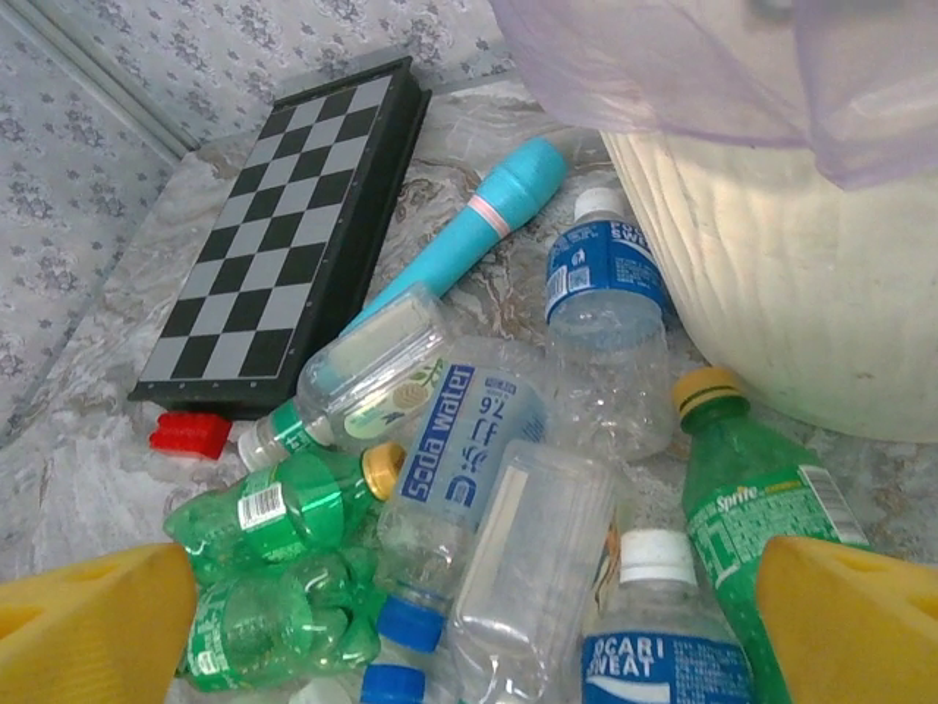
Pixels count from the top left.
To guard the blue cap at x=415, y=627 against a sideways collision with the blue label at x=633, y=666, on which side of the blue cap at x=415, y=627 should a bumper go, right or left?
right
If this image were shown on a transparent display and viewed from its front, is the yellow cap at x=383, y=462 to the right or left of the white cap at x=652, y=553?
left
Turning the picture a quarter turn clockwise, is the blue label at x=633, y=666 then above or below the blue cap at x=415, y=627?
below
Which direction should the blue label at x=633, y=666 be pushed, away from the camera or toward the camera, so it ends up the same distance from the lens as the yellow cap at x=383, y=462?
away from the camera
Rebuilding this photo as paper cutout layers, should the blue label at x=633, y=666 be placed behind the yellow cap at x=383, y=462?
no
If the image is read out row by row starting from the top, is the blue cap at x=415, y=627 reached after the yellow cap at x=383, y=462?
yes
